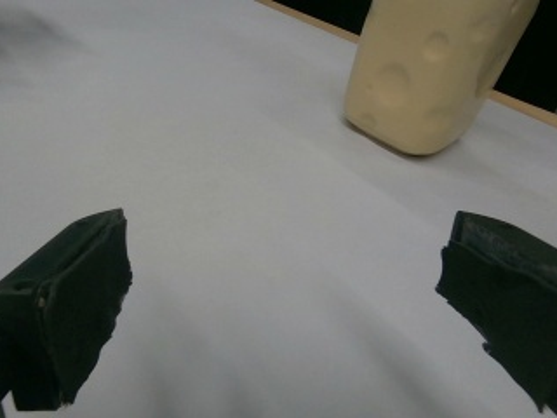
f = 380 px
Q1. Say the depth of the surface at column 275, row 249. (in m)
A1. 0.198 m

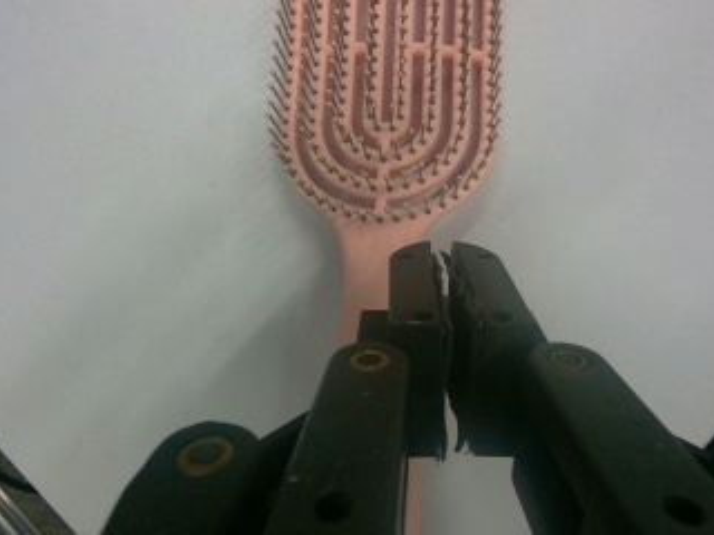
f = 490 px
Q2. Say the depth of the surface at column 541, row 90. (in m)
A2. 0.163 m

